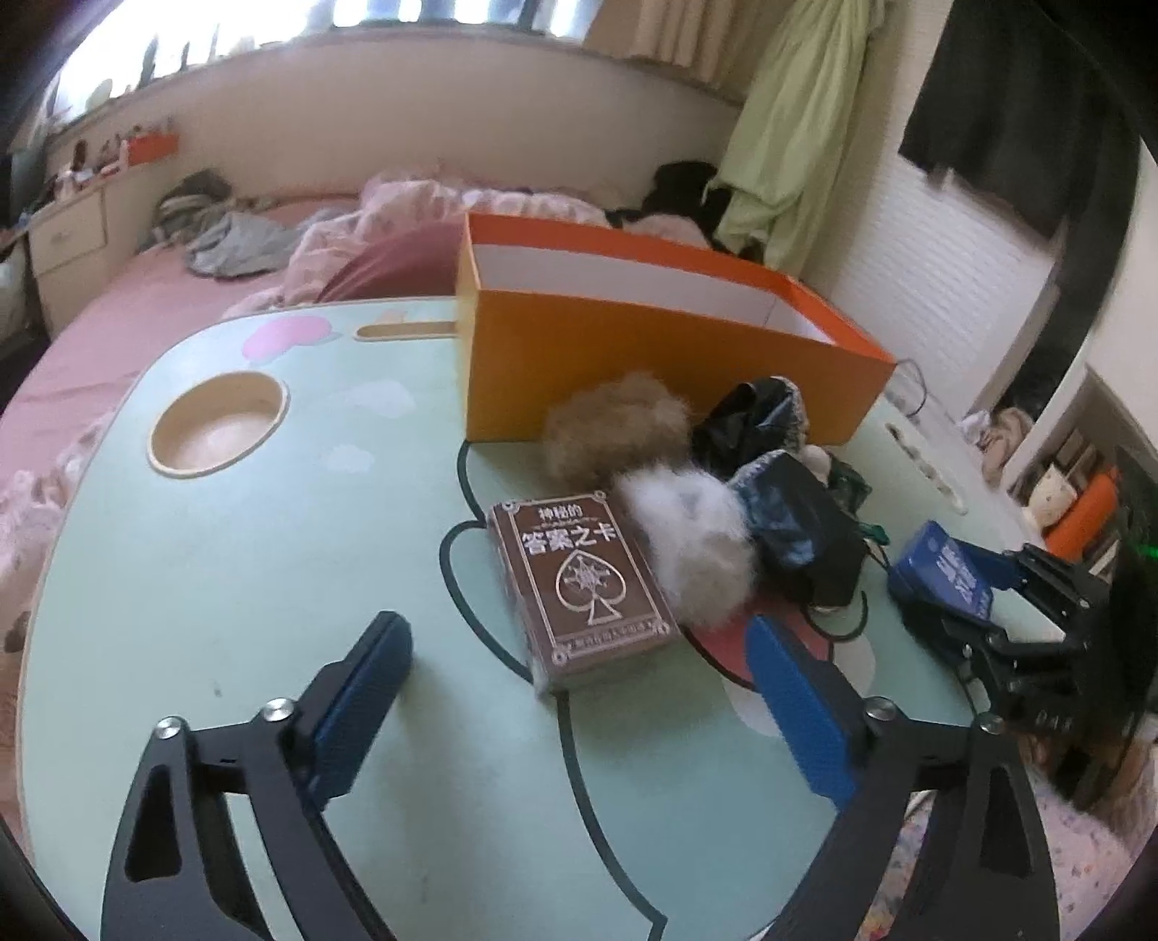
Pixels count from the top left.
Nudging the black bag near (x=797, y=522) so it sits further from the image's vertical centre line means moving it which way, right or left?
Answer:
right
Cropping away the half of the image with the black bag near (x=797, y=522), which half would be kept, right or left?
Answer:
left
